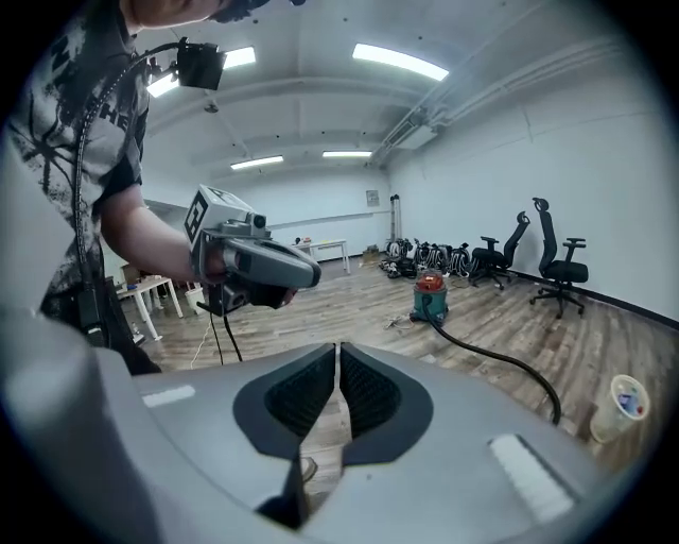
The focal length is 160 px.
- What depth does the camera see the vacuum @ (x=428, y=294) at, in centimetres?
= 133.3
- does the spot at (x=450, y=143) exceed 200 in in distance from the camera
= no
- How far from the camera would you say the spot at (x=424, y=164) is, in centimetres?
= 329.2
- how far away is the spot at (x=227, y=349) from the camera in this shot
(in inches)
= 52.0
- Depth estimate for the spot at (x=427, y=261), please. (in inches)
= 125.3
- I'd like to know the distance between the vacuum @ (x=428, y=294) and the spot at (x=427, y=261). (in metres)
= 2.160
